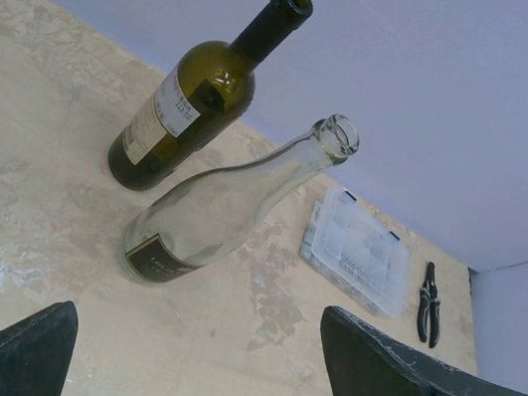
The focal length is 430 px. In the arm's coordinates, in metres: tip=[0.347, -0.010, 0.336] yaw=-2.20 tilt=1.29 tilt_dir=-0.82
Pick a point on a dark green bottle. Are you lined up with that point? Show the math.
Dark green bottle: pixel (190, 104)
Where the gripper would land if lowered straight down: (16, 377)
Error right in the image: about 0.071 m
Error up in the image: about 0.222 m
Image right, in the arm's axes = (cos(yaw), sin(yaw)) = (cos(-2.20), sin(-2.20)) = (-0.589, -0.808)
Image up, in the arm's axes = (-sin(yaw), cos(yaw)) = (0.808, -0.589)
Move = error right * image right + error up * image up = 0.071 * (-0.589, -0.808) + 0.222 * (0.808, -0.589) = (0.138, -0.188) m
New position = tip + move = (0.347, -0.010) + (0.138, -0.188) = (0.485, -0.198) m
Length of the move = sqrt(0.138^2 + (-0.188)^2) = 0.233 m
Lined up (within 0.02 m)? 0.233 >= 0.02, so no
